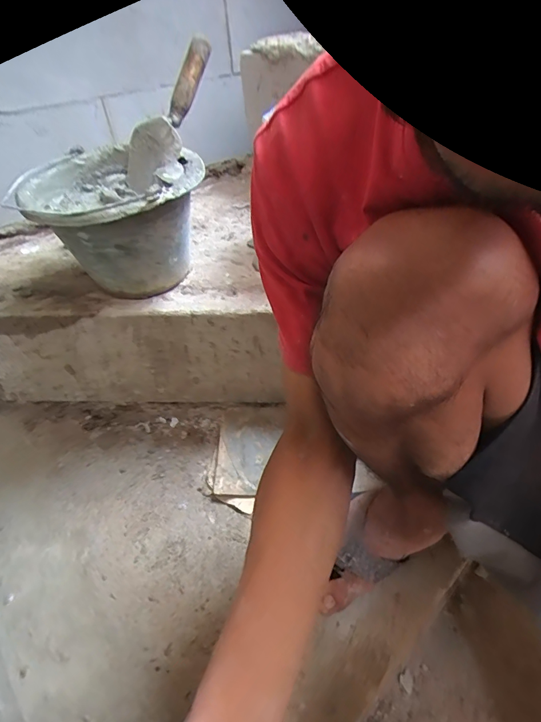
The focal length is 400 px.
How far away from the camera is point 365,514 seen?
528 mm

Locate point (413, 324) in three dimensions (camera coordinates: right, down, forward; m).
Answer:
(0.070, -0.018, 0.196)

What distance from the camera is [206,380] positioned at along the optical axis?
68.2 centimetres

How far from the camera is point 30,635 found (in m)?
0.499

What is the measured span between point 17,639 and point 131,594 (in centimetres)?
14.0

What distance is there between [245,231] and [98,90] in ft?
1.588

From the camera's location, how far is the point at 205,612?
505 mm

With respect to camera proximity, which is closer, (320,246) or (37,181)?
(320,246)

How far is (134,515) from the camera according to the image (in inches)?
24.02

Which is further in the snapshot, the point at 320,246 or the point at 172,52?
the point at 172,52

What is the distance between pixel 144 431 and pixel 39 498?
0.620 feet

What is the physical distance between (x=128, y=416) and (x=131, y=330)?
19.7 centimetres

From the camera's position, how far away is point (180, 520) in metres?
0.599

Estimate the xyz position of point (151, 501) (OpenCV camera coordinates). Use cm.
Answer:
(-18.5, 21.8, 62.5)

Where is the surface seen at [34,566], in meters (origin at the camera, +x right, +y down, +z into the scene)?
(-0.333, 0.289, 0.567)

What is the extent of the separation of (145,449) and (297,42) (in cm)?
79.7

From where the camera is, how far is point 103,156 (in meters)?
0.637

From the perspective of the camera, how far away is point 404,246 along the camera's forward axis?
203mm

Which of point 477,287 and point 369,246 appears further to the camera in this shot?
point 369,246

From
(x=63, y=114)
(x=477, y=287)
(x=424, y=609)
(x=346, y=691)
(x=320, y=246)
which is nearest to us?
(x=477, y=287)

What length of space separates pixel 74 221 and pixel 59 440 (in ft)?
1.393

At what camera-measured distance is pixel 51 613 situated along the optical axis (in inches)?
20.32

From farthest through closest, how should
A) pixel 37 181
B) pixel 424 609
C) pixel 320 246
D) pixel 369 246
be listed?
pixel 37 181 → pixel 424 609 → pixel 320 246 → pixel 369 246
